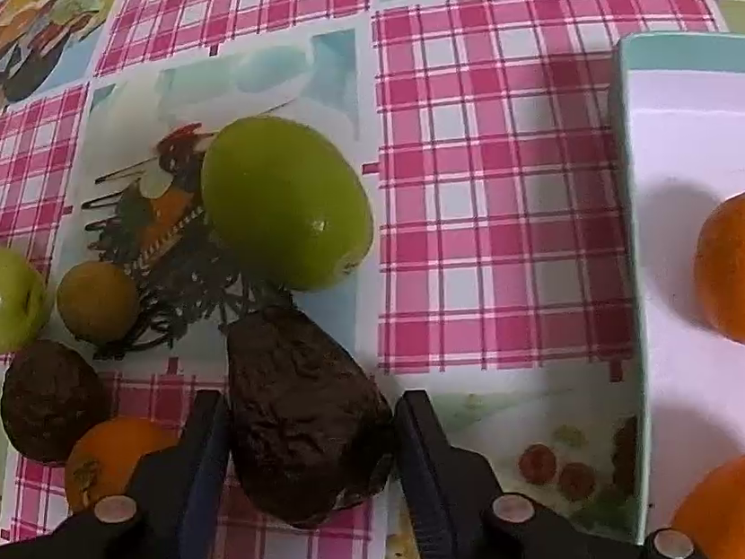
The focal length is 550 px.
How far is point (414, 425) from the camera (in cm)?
10.2
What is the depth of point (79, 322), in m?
0.154
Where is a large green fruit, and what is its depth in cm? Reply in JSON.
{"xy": [286, 201], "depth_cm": 12.8}
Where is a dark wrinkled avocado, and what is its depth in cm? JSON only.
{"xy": [311, 423], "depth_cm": 10.6}
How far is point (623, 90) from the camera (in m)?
0.111
